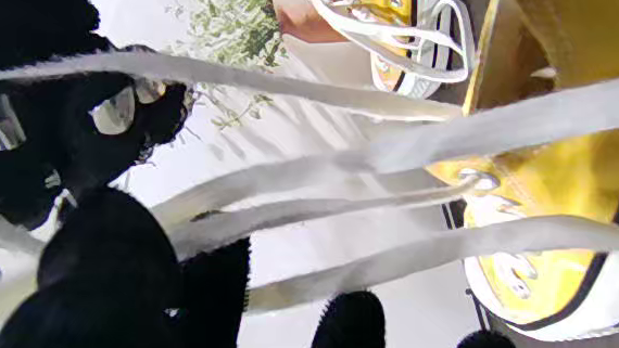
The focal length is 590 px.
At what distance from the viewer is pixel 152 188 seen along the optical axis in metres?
0.53

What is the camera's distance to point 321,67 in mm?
571

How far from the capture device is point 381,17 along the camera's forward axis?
372 millimetres

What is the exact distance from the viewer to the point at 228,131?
541 millimetres

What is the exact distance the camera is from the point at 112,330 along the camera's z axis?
6.3 cm

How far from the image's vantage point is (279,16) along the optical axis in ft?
1.91

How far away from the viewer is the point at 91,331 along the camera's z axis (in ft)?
0.20

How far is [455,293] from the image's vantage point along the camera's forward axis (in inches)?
20.28

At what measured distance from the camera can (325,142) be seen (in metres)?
0.55
